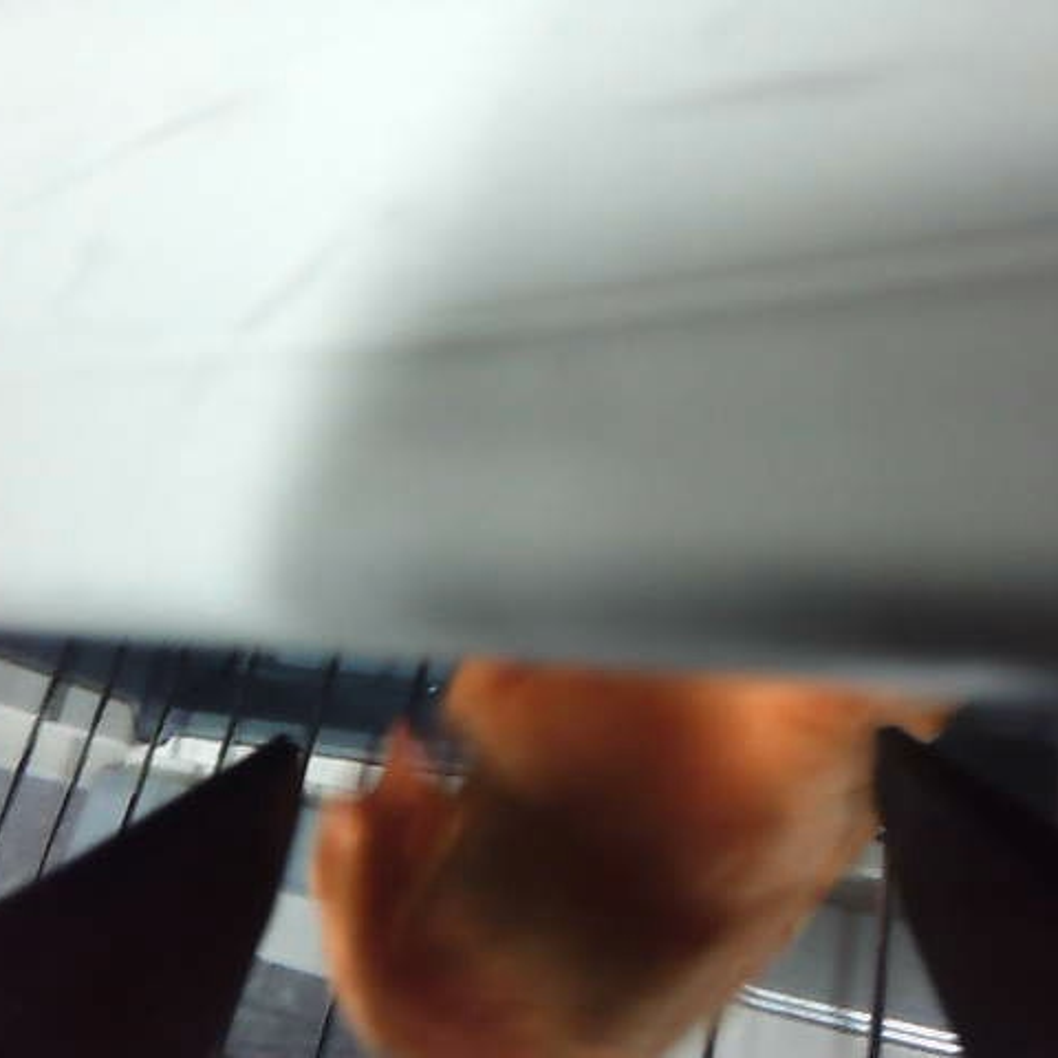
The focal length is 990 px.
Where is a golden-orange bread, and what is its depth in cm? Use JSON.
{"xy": [644, 832], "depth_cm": 11.9}
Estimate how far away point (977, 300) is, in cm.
7.0
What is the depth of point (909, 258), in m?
0.07
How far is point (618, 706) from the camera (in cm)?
11.7
